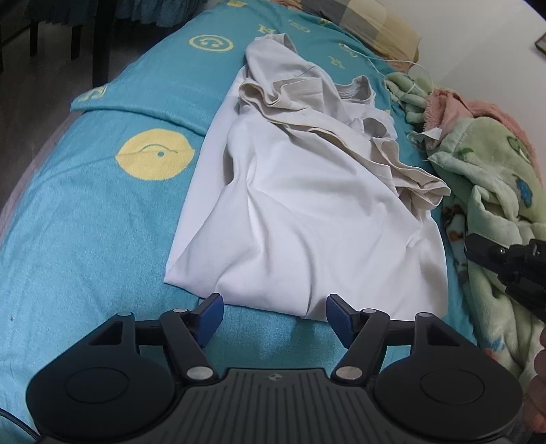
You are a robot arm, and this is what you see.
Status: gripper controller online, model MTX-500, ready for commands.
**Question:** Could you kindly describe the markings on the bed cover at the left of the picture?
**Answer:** The bed cover has scattered yellowish round spots on it.

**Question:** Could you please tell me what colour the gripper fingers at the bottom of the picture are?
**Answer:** The gripper fingers are black.

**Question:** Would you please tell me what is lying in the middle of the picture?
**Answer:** It is a loosely folded, pale greyish-white piece of cloth that looks like a garment.

**Question:** How far into the scene is the spot at (376, 208), counting from the camera, in cm? A rough figure will do.
**Answer:** 23 centimeters

**Question:** Looking at this photo, what's the depth of the spot at (119, 79), in cm? A rough figure will do.
**Answer:** 24 centimeters

**Question:** what depth is the teal bed seen at (85, 212) at
Measure in cm. A rough figure will do.
**Answer:** 15 centimeters

**Question:** For this image, determine the depth of the spot at (390, 79). Measure in cm. A rough figure will do.
**Answer:** 69 centimeters

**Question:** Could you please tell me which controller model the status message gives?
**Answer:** MTX-500

